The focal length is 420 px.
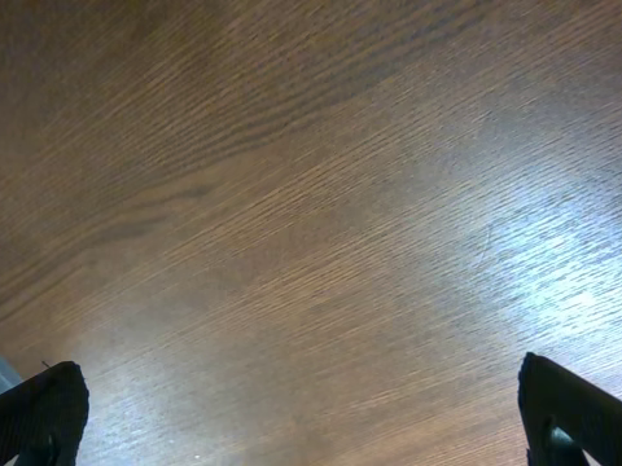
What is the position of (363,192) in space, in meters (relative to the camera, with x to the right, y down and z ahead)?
(0.030, -0.023, 0.243)

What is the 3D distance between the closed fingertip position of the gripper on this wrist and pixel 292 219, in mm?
163

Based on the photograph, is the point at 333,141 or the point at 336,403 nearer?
the point at 333,141

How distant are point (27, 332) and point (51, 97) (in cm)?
17.3

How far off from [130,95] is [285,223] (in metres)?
0.114

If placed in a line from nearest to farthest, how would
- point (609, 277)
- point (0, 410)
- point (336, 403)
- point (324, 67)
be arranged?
point (0, 410)
point (324, 67)
point (609, 277)
point (336, 403)

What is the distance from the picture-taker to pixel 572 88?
21.8 centimetres

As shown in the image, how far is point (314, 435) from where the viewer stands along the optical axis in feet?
1.030

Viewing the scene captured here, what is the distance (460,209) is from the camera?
0.244m

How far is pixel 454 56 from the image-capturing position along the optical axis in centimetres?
21.5

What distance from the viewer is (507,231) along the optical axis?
0.248m

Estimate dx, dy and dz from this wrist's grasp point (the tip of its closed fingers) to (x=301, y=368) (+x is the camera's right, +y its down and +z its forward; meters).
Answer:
(-0.001, 0.059, 0.197)

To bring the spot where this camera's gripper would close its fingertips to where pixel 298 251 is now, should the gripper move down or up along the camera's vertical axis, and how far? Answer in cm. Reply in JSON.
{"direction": "up", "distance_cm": 2.3}

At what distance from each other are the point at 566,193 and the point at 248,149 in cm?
17.8

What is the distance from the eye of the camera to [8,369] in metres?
0.307

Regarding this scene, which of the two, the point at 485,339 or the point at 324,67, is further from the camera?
the point at 485,339

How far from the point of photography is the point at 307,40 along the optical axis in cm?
21.5

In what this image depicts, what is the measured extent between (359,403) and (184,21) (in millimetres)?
266

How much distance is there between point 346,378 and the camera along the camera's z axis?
293 mm

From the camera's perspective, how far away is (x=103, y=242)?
0.865 feet

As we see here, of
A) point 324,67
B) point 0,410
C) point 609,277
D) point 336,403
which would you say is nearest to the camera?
point 0,410

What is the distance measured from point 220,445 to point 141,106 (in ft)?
0.842

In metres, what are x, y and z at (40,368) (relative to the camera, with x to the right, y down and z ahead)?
(-0.206, 0.103, 0.306)

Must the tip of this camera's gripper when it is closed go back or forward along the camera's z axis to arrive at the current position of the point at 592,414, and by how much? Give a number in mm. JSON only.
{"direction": "back", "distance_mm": 21}

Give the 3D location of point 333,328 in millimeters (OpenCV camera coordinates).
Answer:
(15, 63, 278)

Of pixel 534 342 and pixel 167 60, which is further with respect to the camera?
pixel 534 342
